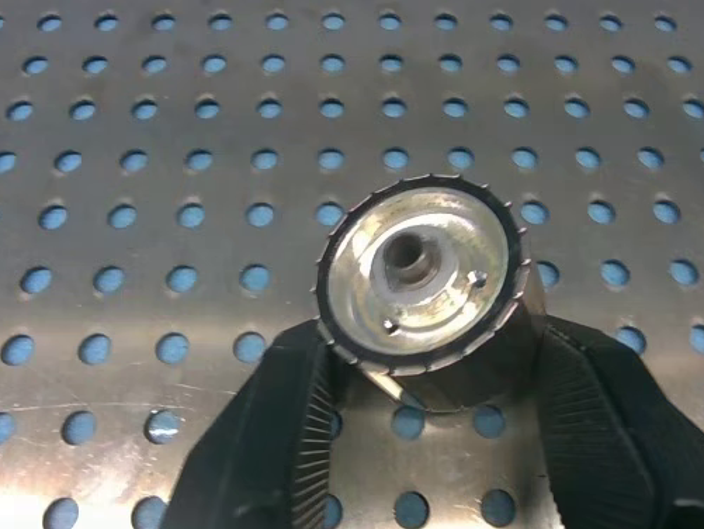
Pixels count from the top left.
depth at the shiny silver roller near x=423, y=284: 89mm
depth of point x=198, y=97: 148mm
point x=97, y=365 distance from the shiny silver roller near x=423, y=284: 68mm
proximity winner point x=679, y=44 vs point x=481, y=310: point x=481, y=310
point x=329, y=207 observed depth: 130mm
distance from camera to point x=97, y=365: 111mm
